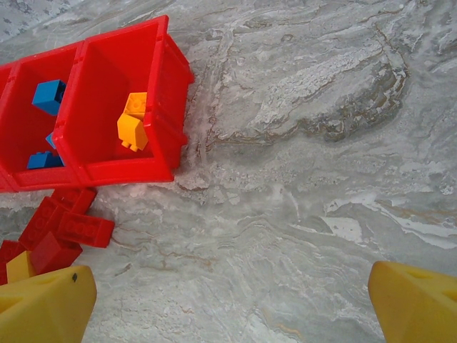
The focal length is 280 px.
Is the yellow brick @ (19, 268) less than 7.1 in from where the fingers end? No
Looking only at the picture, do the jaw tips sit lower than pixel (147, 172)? Yes
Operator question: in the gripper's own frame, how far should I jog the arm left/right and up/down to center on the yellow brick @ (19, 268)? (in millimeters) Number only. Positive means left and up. (245, -167)
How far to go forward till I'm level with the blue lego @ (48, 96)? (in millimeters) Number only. 295
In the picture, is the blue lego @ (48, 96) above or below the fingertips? Above
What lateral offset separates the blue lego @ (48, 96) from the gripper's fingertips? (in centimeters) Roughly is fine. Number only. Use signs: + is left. 23
